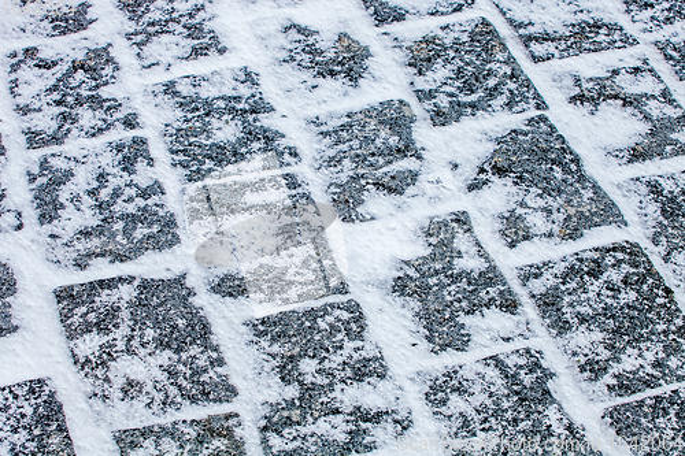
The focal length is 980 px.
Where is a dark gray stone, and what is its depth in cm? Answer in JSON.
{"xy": [143, 345], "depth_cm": 56.8}
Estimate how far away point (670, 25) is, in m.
0.73
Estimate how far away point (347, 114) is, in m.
0.66
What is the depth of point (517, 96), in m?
0.67
